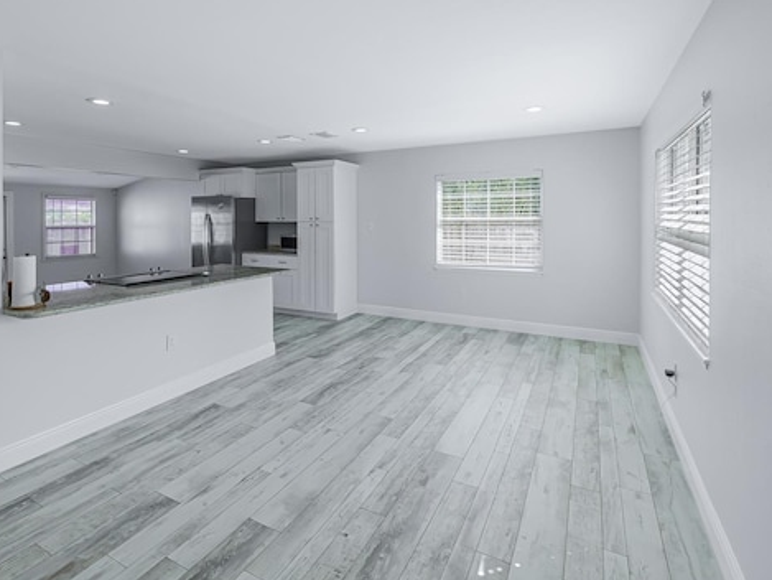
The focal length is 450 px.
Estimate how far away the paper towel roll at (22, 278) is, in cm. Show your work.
Opposite edges: (23, 255), (24, 308)
Physical size ≈ 30.1 cm
Size in pixels = sqrt((24 - 23)^2 + (308 - 255)^2) = 53 px
Depth = focal length * physical size / size in pixels = 450 * 30.1 / 53 = 255.6 cm
